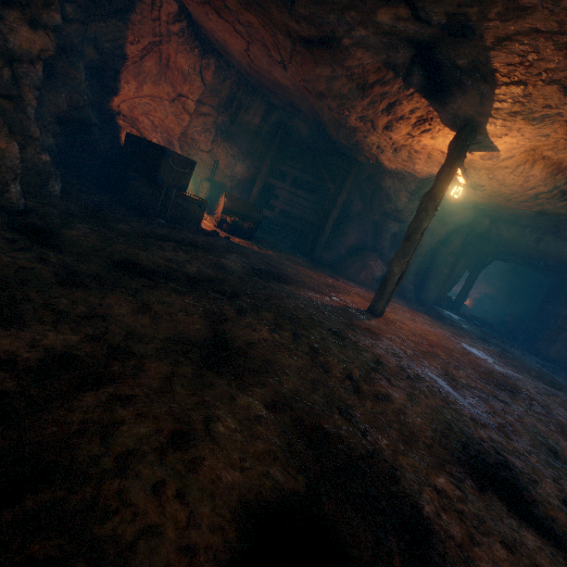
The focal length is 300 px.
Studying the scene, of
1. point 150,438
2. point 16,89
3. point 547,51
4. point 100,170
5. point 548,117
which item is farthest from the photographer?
point 100,170

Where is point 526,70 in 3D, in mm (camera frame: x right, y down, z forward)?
(3735, -3262, 4454)

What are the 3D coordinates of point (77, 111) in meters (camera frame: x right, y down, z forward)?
(-5.10, -4.26, 7.36)

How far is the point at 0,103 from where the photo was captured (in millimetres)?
4736

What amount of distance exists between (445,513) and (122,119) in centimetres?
1184

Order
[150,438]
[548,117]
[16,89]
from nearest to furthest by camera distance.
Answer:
[150,438]
[16,89]
[548,117]

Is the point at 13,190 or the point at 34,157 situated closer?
the point at 13,190

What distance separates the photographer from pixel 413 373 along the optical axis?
424cm

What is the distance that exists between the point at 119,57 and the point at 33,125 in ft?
15.1

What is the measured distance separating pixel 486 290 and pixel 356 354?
23683 mm

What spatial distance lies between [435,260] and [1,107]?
1726 cm

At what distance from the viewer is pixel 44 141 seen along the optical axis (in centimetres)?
683

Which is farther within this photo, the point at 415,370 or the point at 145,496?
the point at 415,370

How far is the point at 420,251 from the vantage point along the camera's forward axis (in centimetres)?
1462

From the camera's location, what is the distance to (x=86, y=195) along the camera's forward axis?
22.5 feet

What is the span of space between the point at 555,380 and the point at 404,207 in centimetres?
771

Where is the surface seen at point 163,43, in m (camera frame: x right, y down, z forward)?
(-3.41, -6.85, 8.40)

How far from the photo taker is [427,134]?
7.87m

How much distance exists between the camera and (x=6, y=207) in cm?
402

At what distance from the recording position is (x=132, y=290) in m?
3.29

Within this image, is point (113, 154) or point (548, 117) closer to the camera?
point (548, 117)

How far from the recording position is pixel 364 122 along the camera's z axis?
7892mm

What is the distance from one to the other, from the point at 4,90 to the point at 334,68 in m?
5.91
